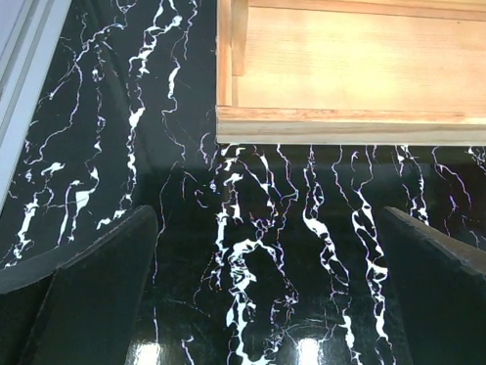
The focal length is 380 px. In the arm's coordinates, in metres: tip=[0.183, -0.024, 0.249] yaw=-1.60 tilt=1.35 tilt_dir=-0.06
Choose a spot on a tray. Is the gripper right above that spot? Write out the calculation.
Tray: at (329, 60)
Where the gripper would land: (241, 303)
Error right in the image ≈ 0.103 m
Error up in the image ≈ 0.312 m
Image right, in the arm's axes = (cos(yaw), sin(yaw)) = (cos(-1.60), sin(-1.60)) = (-0.029, -1.000)
Image up, in the arm's axes = (-sin(yaw), cos(yaw)) = (1.000, -0.029)
Move = error right × image right + error up × image up = 0.103 × (-0.029, -1.000) + 0.312 × (1.000, -0.029) = (0.309, -0.112) m
Target = tip + move = (0.183, -0.024) + (0.309, -0.112) = (0.492, -0.136) m
Distance to move = √(0.309² + (-0.112)²) = 0.329 m
Lined up (within 0.02 m)? 0.329 ≥ 0.02, so no
